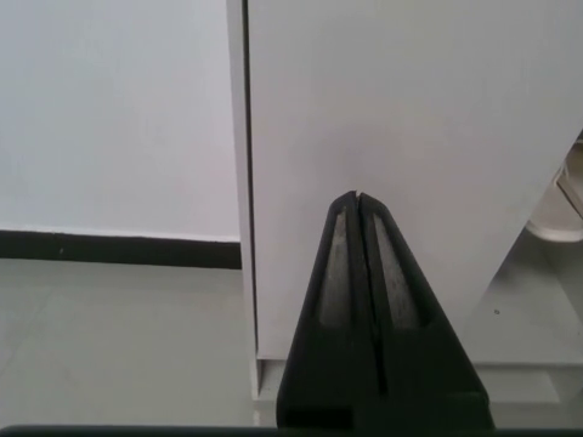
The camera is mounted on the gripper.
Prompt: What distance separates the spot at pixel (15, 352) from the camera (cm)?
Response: 64

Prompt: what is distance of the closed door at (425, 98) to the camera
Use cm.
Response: 24

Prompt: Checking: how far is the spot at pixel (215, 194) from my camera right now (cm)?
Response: 65

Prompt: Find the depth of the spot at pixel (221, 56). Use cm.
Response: 50

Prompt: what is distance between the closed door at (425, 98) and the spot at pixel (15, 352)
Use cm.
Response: 70

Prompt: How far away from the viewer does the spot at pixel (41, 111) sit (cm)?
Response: 57

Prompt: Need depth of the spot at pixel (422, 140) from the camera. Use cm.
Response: 26

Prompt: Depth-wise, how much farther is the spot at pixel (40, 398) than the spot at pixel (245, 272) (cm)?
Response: 24

